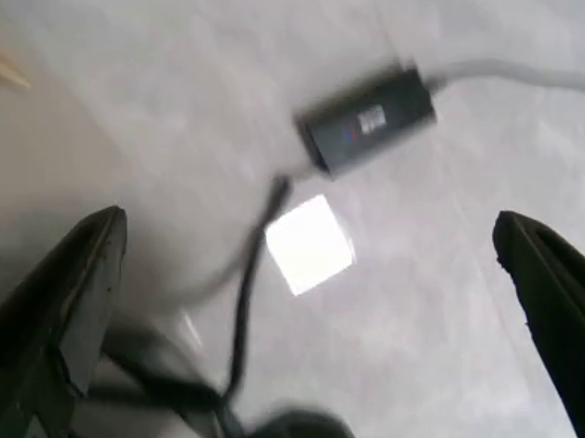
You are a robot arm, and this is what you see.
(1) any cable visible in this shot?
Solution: yes
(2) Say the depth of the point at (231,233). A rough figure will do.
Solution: 0.83m.
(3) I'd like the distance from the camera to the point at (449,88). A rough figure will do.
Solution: 0.87m.
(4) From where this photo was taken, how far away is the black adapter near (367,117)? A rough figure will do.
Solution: 0.82m.
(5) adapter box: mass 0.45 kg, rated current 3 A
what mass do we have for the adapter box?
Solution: 0.45 kg
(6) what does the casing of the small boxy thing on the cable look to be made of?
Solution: dark plastic
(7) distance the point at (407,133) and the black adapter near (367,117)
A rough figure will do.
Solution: 0.08m.
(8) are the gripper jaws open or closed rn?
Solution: open
